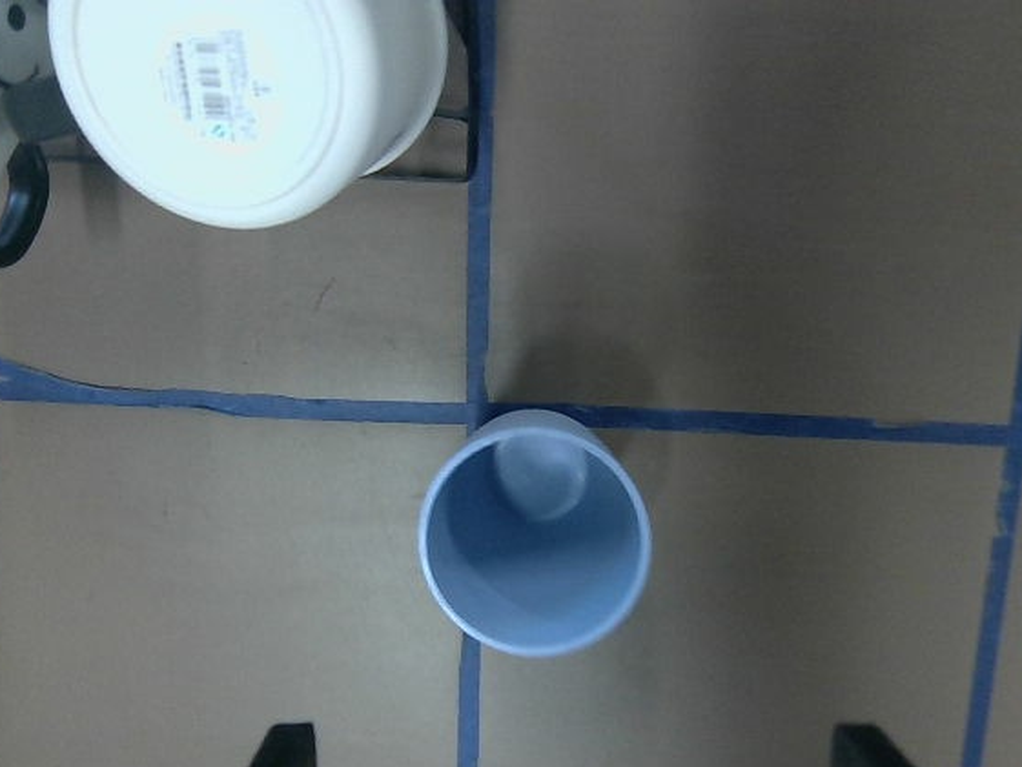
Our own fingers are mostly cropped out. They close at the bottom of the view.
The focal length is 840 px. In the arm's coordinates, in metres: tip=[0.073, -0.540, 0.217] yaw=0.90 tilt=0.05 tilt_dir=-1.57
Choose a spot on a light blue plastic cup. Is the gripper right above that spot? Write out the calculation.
Light blue plastic cup: pixel (534, 552)
Where the gripper would land: (550, 495)
Offset right in the picture ~ -0.007 m
Offset up in the picture ~ -0.021 m
Picture right, in the arm's axes = (cos(yaw), sin(yaw)) = (cos(0.90), sin(0.90)) = (0.622, 0.783)
Picture up, in the arm's axes = (-sin(yaw), cos(yaw)) = (-0.783, 0.622)
Move = offset right * picture right + offset up * picture up = -0.007 * (0.622, 0.783) + (-0.021) * (-0.783, 0.622) = (0.012, -0.019) m
Goal = tip + move = (0.073, -0.540) + (0.012, -0.019) = (0.085, -0.559) m
Length of the move = sqrt(0.012**2 + (-0.019)**2) = 0.022 m
Lined up (within 0.02 m)? 0.022 >= 0.02, so no
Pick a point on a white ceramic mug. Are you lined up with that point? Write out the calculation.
White ceramic mug: pixel (245, 101)
Where the gripper would land: (550, 495)
Offset right in the picture ~ -0.076 m
Offset up in the picture ~ 0.136 m
Picture right, in the arm's axes = (cos(yaw), sin(yaw)) = (cos(0.90), sin(0.90)) = (0.622, 0.783)
Picture up, in the arm's axes = (-sin(yaw), cos(yaw)) = (-0.783, 0.622)
Move = offset right * picture right + offset up * picture up = -0.076 * (0.622, 0.783) + 0.136 * (-0.783, 0.622) = (-0.154, 0.025) m
Goal = tip + move = (0.073, -0.540) + (-0.154, 0.025) = (-0.081, -0.515) m
Length of the move = sqrt((-0.154)**2 + 0.025**2) = 0.156 m
Lined up (within 0.02 m)? 0.156 >= 0.02, so no
